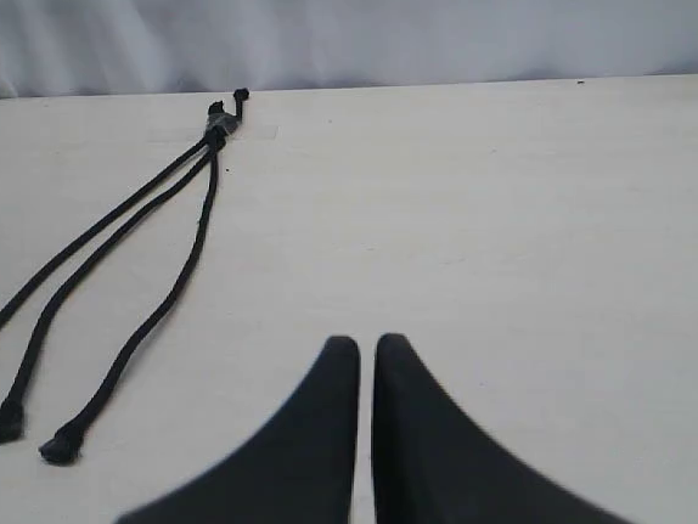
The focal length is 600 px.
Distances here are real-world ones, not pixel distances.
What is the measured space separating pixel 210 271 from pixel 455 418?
1.217ft

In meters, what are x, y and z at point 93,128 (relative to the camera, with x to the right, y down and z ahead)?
(-0.283, -0.148, 0.664)

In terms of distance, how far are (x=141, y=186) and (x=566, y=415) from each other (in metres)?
0.41

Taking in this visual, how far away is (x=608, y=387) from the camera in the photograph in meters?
0.33

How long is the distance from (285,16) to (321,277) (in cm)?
38.0

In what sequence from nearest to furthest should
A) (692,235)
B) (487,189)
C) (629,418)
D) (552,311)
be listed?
(629,418), (552,311), (692,235), (487,189)

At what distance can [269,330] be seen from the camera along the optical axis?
1.265 ft

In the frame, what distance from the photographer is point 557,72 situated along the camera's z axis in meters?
0.68

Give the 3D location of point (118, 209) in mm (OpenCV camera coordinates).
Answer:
(-197, -45, 514)

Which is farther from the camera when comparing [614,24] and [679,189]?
[614,24]

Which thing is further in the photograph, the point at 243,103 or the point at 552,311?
the point at 243,103

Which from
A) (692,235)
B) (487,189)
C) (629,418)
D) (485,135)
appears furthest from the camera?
(485,135)

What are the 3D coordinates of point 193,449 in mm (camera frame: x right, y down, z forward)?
(-81, 98, 321)

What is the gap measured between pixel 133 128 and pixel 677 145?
0.55 meters

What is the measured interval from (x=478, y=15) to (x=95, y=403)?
1.766ft

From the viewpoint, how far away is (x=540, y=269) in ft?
1.35

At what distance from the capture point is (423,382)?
9.6 cm

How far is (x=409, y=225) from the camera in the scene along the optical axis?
1.527 ft

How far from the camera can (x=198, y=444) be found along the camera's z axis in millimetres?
323

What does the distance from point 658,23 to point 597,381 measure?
475 millimetres

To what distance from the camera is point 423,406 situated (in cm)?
8.8

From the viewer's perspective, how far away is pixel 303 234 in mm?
467

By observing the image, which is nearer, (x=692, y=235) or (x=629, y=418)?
(x=629, y=418)
